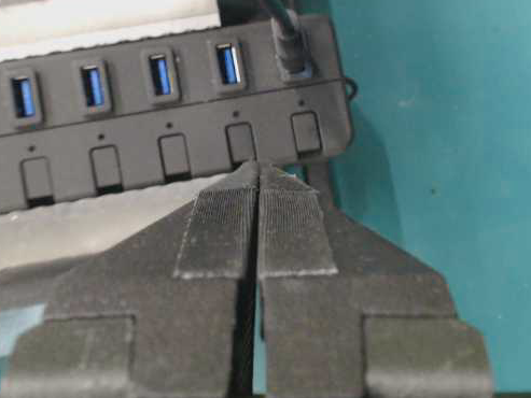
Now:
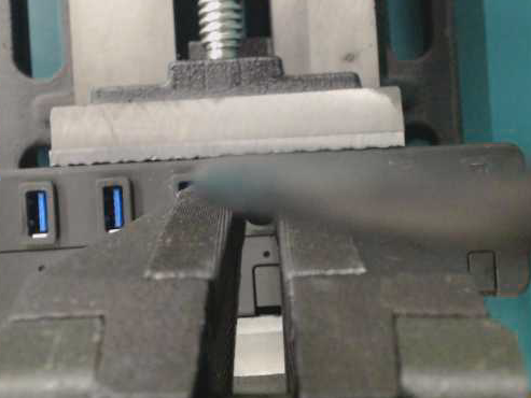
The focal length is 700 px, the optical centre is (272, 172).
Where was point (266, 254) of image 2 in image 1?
[101, 137]
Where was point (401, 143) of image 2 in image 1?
[217, 24]
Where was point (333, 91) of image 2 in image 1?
out of view
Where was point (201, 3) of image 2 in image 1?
out of view
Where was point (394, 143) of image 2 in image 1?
[211, 24]
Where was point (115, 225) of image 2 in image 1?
out of view
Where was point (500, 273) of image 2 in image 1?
[324, 133]
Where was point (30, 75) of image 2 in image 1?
out of view
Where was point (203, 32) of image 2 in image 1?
out of view
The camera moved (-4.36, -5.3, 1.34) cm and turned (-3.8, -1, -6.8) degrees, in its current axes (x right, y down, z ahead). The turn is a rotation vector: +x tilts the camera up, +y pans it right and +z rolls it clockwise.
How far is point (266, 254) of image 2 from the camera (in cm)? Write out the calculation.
Same point in image 1: (101, 137)
Lens distortion: small
Without the rotation = (101, 137) rotated by (3.8, 1, 6.8) degrees = (121, 71)
Disparity in y = 71 - 254 = -183 px
Pixels from centre = 71 - 172 = -101 px
Depth = (focal length * move down - pixels from centre * move ahead) / disparity = (700 * (-5.3) - (-101) * 1.34) / (-183) = (-3710 - (-135.34)) / (-183) = -3574.66 / (-183) = 19.5 cm
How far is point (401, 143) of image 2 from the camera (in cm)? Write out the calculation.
Same point in image 1: (217, 24)
Lens distortion: small
Without the rotation = (217, 24) rotated by (3.8, 1, 6.8) degrees = (249, -30)
Disparity in y = -30 - 143 = -173 px
Pixels from centre = -30 - 172 = -202 px
Depth = (focal length * move down - pixels from centre * move ahead) / disparity = (700 * (-5.3) - (-202) * 1.34) / (-173) = (-3710 - (-270.68)) / (-173) = -3439.32 / (-173) = 19.9 cm
